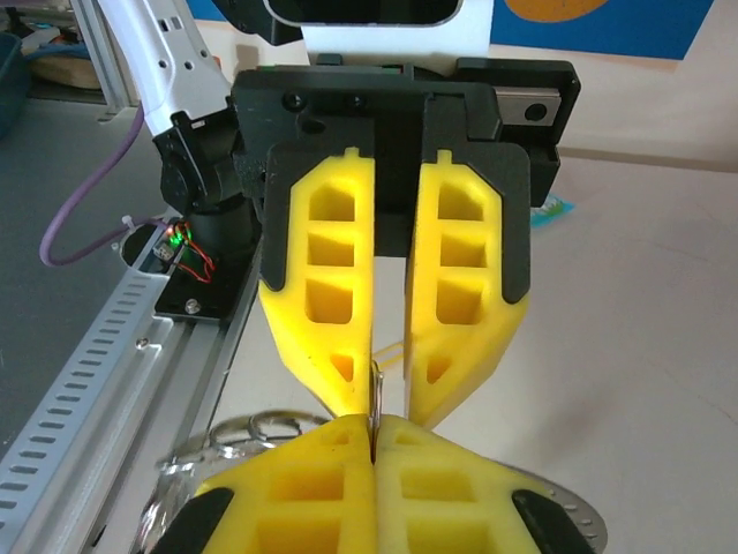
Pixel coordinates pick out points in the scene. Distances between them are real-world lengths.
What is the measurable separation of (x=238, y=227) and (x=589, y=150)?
556 mm

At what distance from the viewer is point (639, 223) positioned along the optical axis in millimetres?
544

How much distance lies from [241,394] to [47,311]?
7.96 inches

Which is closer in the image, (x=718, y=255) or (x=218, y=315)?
(x=218, y=315)

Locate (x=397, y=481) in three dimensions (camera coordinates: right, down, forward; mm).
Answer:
(4, 30, 66)

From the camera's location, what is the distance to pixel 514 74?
0.428 ft

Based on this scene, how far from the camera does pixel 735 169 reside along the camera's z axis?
2.272 feet

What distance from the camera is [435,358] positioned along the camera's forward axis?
0.098m

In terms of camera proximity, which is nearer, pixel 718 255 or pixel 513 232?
pixel 513 232

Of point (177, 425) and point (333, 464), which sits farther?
point (177, 425)

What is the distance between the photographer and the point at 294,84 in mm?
120

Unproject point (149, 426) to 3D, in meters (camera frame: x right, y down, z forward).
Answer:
(-0.160, 0.110, 0.331)

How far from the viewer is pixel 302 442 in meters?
0.078

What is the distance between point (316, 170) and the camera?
4.34 inches

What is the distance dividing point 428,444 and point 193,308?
1.171ft

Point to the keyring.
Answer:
(377, 392)

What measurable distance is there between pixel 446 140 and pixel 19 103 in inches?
30.14

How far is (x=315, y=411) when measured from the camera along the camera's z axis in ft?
1.137
